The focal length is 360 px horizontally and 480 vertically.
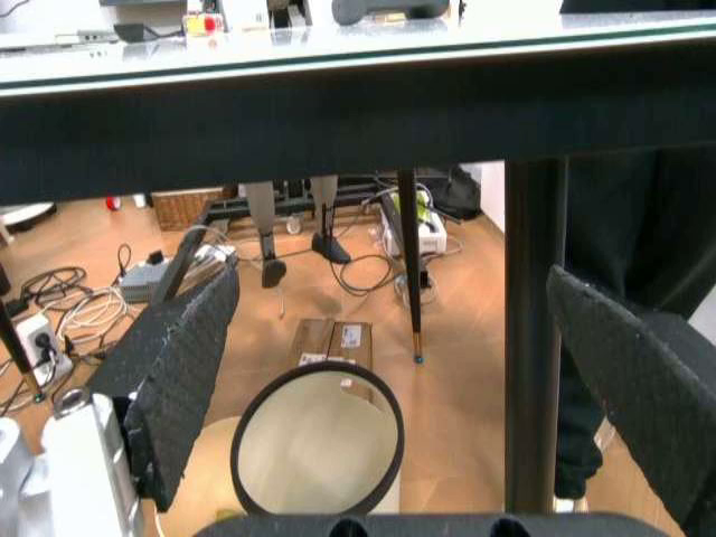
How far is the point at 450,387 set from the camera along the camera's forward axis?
3.731 ft

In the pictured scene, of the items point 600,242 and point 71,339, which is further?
point 71,339

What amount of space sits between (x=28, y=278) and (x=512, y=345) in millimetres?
2322

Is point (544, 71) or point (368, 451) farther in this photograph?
point (368, 451)

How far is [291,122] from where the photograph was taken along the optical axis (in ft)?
0.57

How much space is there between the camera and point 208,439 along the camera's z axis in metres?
0.74

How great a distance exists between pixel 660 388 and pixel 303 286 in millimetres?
1546

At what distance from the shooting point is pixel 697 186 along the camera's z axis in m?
0.54

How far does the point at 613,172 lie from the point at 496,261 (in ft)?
3.66

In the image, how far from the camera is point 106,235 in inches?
83.92

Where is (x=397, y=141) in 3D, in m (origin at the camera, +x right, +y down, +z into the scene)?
(0.021, -0.049, 0.184)

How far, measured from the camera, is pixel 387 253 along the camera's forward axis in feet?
5.85

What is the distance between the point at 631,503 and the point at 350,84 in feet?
3.40

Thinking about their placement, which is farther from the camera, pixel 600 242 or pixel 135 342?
pixel 600 242

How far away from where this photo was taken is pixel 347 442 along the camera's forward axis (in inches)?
23.83

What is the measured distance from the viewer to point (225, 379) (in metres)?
1.21

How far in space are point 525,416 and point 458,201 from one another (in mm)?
1747

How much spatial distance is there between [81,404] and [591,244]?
71.7 centimetres

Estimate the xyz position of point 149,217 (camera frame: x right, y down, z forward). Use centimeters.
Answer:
(-131.4, -25.4, 229.2)

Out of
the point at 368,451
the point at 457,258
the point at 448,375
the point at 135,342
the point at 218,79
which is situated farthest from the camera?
the point at 457,258

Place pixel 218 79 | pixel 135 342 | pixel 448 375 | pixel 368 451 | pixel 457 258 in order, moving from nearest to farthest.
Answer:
pixel 135 342
pixel 218 79
pixel 368 451
pixel 448 375
pixel 457 258

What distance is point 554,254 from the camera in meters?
0.29

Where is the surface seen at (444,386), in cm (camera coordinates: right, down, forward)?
(28.0, 27.3, 114.3)
